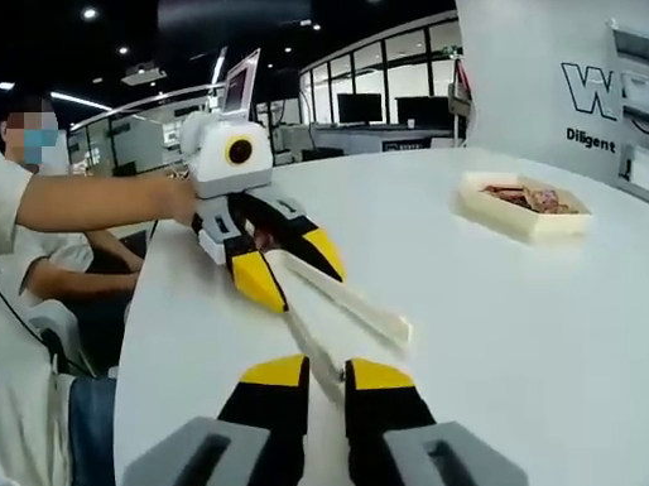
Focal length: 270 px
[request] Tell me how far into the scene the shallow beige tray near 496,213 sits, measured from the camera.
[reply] about 257 mm
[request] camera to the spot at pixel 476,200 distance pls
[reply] about 281 mm
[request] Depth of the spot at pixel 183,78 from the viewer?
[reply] about 3914 mm
